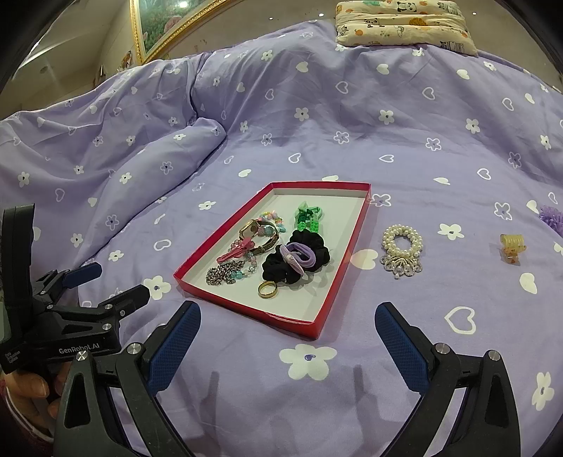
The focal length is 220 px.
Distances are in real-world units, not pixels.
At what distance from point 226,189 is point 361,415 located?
1.726ft

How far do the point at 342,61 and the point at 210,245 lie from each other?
1.887ft

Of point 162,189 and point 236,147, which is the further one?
point 236,147

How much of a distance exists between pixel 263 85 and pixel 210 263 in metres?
0.58

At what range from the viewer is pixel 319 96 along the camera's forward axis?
0.50 m

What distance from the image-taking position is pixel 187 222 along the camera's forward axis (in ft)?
1.43

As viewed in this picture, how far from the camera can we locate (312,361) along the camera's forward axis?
0.14 metres

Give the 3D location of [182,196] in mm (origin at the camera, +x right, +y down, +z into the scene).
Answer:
(-298, -129, 561)

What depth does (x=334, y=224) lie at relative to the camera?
0.33m

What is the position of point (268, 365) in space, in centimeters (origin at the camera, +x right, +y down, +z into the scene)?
(-1.4, 9.6, 14.8)

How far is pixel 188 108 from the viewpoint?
2.445 ft

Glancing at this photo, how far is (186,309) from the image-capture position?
0.10 m

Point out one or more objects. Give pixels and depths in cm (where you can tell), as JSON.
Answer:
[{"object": "pearl bracelet", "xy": [402, 246]}, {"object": "bedspread", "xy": [317, 123], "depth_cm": 53.5}, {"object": "red tray", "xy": [331, 299], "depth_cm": 20.3}]

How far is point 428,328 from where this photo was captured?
0.16 metres

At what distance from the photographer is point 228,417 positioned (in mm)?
116

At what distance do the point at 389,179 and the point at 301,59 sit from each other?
0.44 m

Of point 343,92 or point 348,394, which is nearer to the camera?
point 348,394

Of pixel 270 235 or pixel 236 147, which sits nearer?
pixel 270 235
